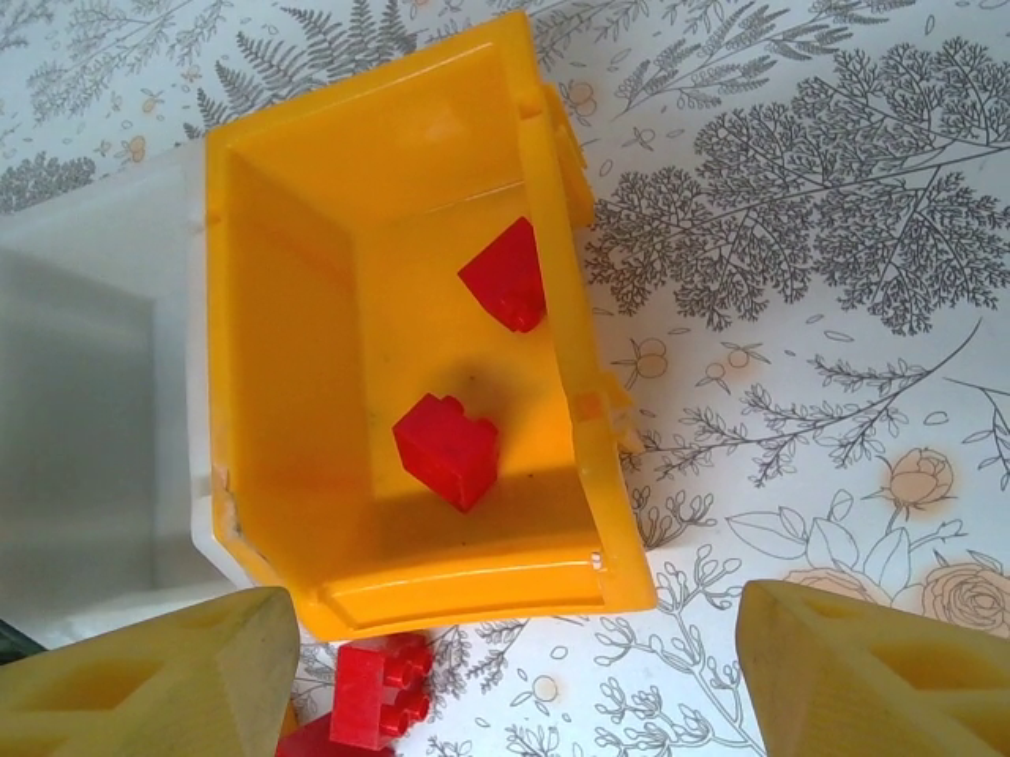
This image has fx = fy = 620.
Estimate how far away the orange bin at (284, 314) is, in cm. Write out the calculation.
True size ≈ 18.1 cm
Opposite edges: (355, 76), (445, 625)
Size in pixels = √((445 - 355)² + (625 - 76)²) = 556 px
Depth = focal length · true size / size in pixels = 620 · 18.1 / 556 = 20.2 cm
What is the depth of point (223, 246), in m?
0.202
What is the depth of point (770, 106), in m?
0.231
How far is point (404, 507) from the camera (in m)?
0.246
